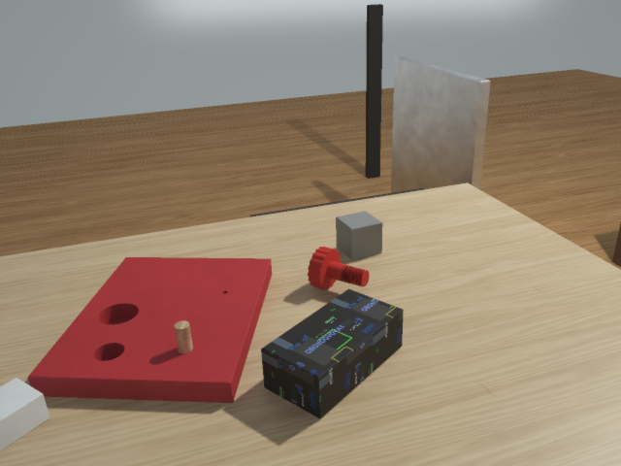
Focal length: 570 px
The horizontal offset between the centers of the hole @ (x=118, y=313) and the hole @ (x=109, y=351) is 5 cm.
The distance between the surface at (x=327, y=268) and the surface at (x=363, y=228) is 7 cm.
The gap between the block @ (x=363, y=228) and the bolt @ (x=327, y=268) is 4 cm.
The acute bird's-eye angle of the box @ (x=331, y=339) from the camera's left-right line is 50°.
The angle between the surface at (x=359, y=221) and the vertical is 89°.
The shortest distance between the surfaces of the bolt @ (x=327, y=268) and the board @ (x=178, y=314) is 4 cm.
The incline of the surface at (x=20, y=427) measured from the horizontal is 90°.
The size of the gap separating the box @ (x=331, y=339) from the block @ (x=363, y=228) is 11 cm.
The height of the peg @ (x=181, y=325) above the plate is 2 cm.
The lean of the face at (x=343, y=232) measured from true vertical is 0°.
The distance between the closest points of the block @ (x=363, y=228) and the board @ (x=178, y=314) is 8 cm.
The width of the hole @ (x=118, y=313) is 3 cm.
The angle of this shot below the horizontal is 25°.
